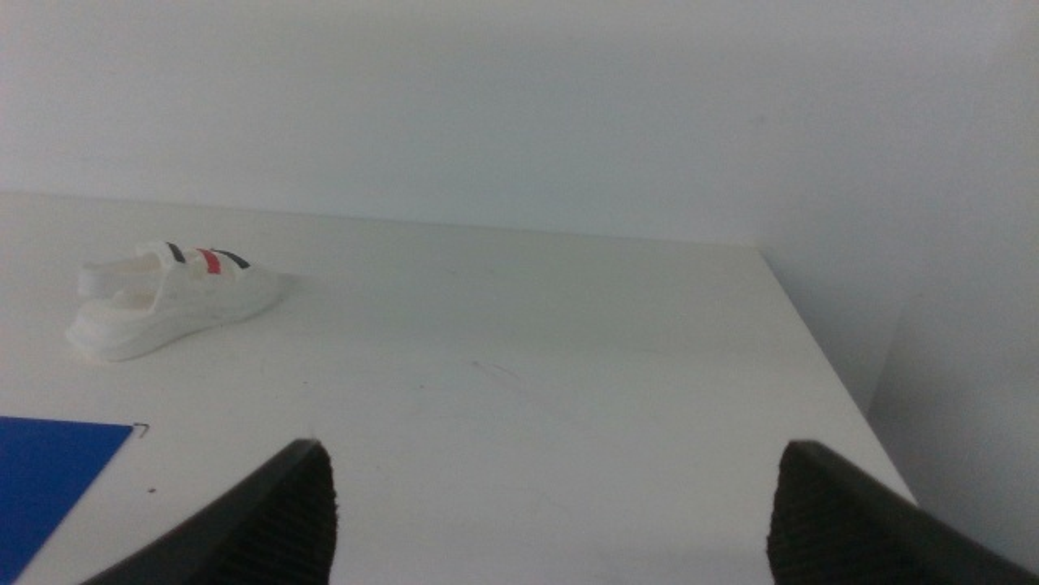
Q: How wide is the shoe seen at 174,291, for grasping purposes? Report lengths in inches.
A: 2.4 inches
